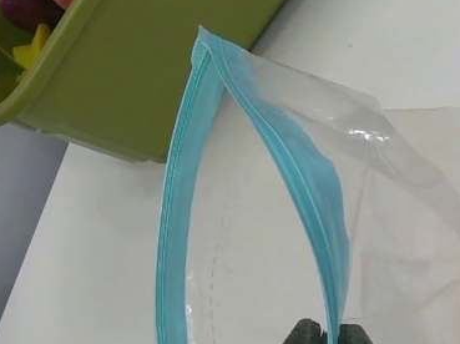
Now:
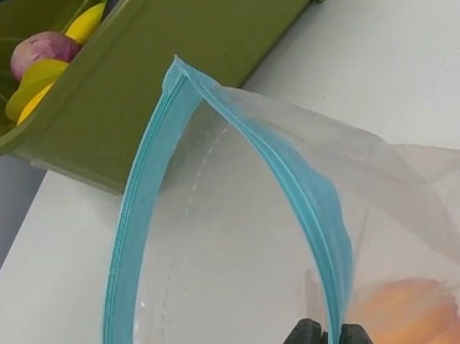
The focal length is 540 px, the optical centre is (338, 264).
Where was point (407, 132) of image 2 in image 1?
[444, 82]
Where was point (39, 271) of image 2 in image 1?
[66, 242]
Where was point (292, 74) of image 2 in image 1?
[316, 20]
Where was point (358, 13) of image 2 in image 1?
out of view
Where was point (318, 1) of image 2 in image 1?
out of view
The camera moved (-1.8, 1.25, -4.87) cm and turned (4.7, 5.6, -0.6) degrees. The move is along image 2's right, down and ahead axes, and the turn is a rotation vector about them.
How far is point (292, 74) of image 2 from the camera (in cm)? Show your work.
Match in image 1: (316, 20)
Lens distortion: small
With the camera's turn undone = (316, 20) rotated by (-4.7, -5.6, 0.6) degrees = (267, 69)
Shift in x = 267 - 292 = -25 px
Pixels from centre = 267 - 338 = -71 px
Depth = (focal length * move right - pixels from centre * move ahead) / shift = (540 * (-1.8) - (-71) * (-4.87)) / (-25) = (-972 - 345.77) / (-25) = -1317.77 / (-25) = 52.7 cm
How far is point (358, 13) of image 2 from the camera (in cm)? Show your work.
Match in image 1: out of view, so can't triangulate
Estimated depth: about 51.6 cm
